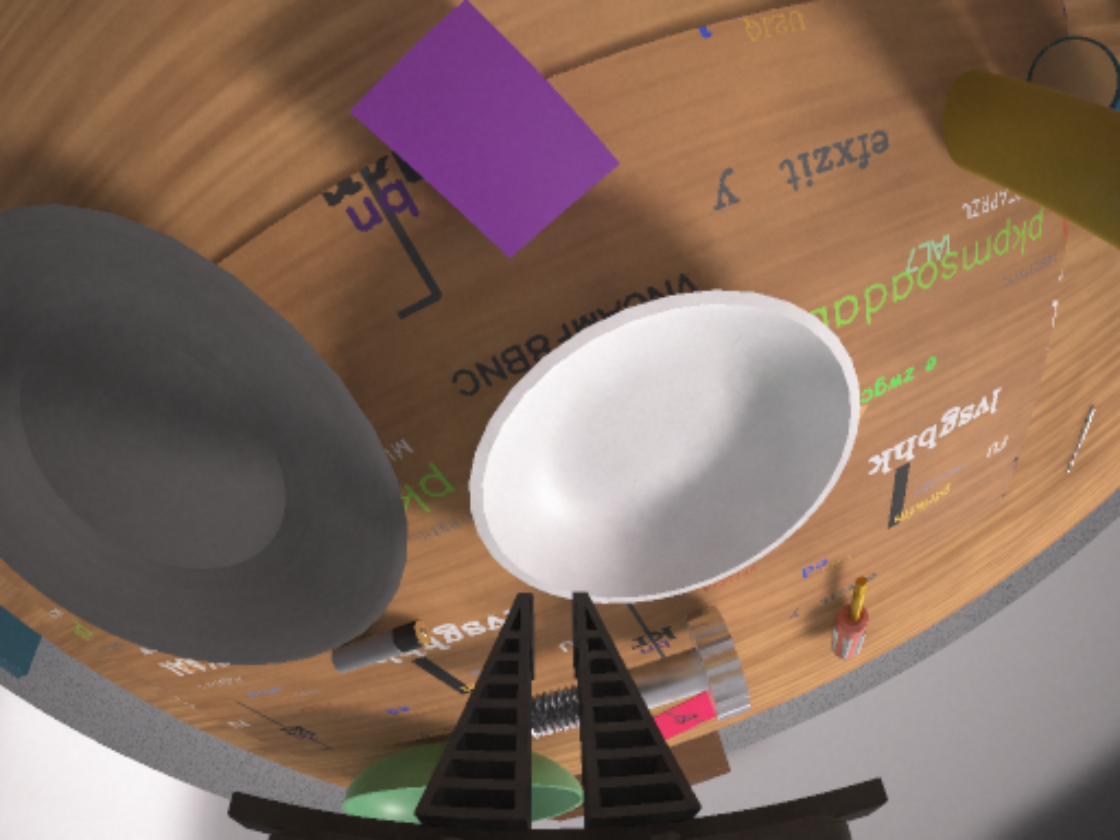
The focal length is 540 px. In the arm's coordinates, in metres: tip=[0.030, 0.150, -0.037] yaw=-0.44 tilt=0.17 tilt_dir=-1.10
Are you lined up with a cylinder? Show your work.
Cylinder: at (1040, 147)
Where the gripper would land: (537, 521)
Error right in the picture ~ 0.107 m
Error up in the picture ~ 0.113 m
Picture right, in the arm's axes = (cos(yaw), sin(yaw)) = (cos(-0.44), sin(-0.44)) = (0.905, -0.426)
Picture up, in the arm's axes = (-sin(yaw), cos(yaw)) = (0.426, 0.905)
Move = error right * picture right + error up * picture up = 0.107 * (0.905, -0.426) + 0.113 * (0.426, 0.905) = (0.145, 0.057) m
Target = tip + move = (0.030, 0.150) + (0.145, 0.057) = (0.175, 0.207) m
Distance to move = sqrt(0.145**2 + 0.057**2) = 0.156 m
Lined up (within 0.02 m)? 0.156 >= 0.02, so no
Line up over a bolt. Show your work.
Bolt: at (668, 679)
Where the gripper would land: (537, 521)
Error right in the picture ~ 0.047 m
Error up in the picture ~ -0.088 m
Picture right, in the arm's axes = (cos(yaw), sin(yaw)) = (cos(-0.44), sin(-0.44)) = (0.905, -0.426)
Picture up, in the arm's axes = (-sin(yaw), cos(yaw)) = (0.426, 0.905)
Move = error right * picture right + error up * picture up = 0.047 * (0.905, -0.426) + (-0.088) * (0.426, 0.905) = (0.005, -0.100) m
Target = tip + move = (0.030, 0.150) + (0.005, -0.100) = (0.035, 0.050) m
Distance to move = sqrt(0.005**2 + (-0.100)**2) = 0.100 m
Already lined up (within 0.02 m)? 0.100 >= 0.02, so no
